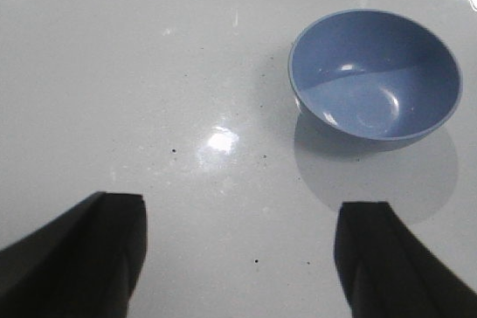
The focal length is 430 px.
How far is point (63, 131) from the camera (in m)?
0.375
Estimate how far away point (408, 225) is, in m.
0.327
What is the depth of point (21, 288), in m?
0.074
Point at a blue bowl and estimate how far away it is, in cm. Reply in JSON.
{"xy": [376, 75], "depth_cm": 39.6}
